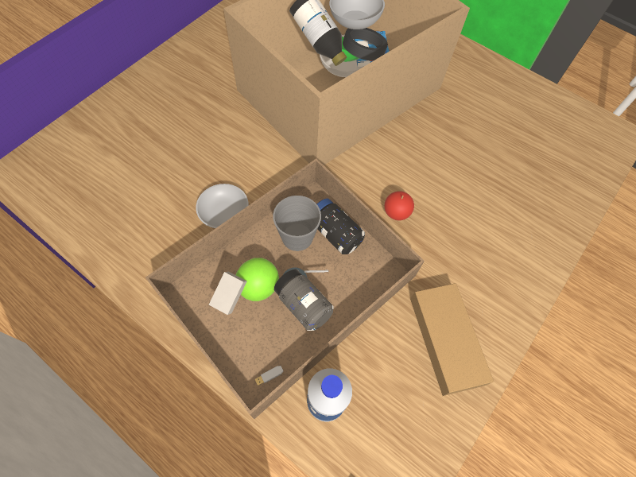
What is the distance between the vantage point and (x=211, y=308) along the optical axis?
2.797ft

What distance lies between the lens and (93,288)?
153.7 centimetres

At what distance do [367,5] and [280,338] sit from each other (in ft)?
2.465

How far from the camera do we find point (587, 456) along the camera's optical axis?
1.355 m

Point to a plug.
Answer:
[269, 375]

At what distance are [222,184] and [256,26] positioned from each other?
35.2 cm

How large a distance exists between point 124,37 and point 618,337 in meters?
1.727

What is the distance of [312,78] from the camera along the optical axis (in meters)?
1.125

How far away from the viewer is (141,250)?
0.903 m

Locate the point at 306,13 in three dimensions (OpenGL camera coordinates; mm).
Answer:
(-23, 454, -920)

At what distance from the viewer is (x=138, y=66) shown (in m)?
1.127

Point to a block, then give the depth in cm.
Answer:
(227, 292), 78.3 cm

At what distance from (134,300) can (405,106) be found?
28.77 inches

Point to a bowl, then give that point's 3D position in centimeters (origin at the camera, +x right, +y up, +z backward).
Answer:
[357, 12], at (8.9, 51.0, -102.6)

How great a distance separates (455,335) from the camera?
0.805 m

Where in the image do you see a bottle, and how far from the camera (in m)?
[319,29], 0.922 m

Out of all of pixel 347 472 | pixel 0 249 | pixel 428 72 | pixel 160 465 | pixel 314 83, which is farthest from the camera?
pixel 0 249

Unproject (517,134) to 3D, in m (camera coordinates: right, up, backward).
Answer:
(0.470, 0.244, -1.070)

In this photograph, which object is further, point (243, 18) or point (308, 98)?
point (243, 18)

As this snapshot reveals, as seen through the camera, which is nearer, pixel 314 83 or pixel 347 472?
pixel 347 472

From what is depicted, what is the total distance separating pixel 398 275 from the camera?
35.25 inches
